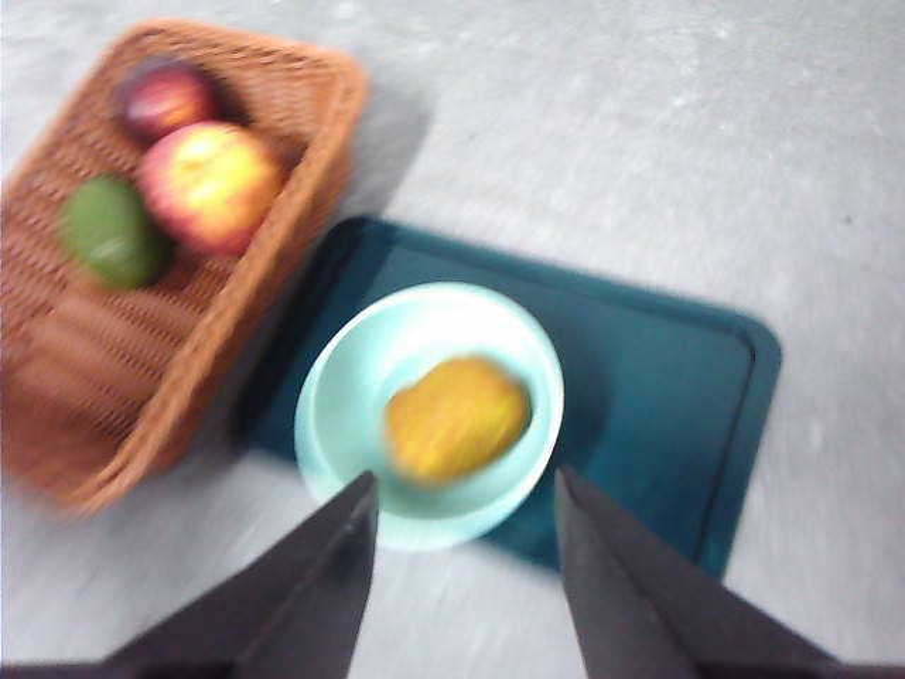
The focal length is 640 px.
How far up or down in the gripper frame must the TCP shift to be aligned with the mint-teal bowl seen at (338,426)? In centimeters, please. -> Down: 8.0 cm
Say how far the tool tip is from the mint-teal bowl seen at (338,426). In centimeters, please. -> Approx. 19.7 cm
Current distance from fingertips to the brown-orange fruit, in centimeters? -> Approx. 17.2 cm
